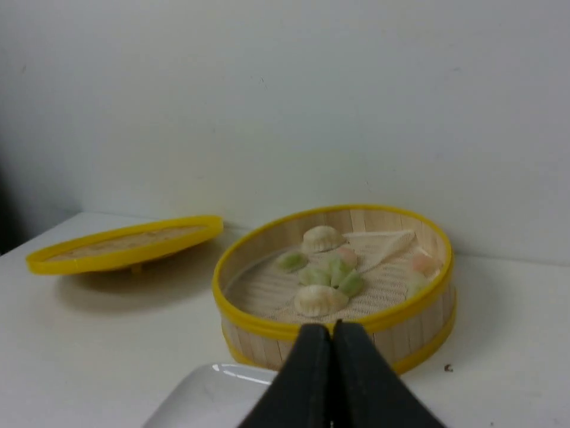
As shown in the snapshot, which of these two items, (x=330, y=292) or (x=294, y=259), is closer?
(x=330, y=292)

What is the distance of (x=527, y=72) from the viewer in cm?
53.6

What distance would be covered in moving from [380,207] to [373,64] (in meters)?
0.174

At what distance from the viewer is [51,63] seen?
2.906ft

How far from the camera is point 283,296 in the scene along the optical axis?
2.015 feet

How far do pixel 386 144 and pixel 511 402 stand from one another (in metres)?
0.326

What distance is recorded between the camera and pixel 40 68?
0.904 metres

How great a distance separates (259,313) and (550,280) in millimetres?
327

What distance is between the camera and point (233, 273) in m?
0.641

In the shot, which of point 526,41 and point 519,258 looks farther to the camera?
point 519,258

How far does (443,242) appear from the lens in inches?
22.50

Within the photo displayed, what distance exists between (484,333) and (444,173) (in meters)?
0.197

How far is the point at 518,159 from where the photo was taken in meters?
0.581

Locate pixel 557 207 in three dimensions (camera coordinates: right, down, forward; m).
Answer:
(0.302, -0.007, 0.585)

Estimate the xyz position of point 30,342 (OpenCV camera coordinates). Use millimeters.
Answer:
(-311, 158, 678)

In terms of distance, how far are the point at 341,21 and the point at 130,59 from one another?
34.2 cm

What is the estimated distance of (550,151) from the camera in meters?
0.561

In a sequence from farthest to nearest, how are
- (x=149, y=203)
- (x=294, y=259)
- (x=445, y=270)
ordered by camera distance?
1. (x=149, y=203)
2. (x=294, y=259)
3. (x=445, y=270)

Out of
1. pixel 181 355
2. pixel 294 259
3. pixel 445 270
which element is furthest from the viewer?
pixel 294 259

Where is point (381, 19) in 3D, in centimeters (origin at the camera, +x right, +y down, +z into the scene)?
(10.5, -21.1, 58.7)

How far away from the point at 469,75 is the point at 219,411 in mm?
423

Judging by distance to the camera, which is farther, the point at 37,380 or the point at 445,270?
the point at 37,380

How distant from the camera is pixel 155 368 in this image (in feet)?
1.913
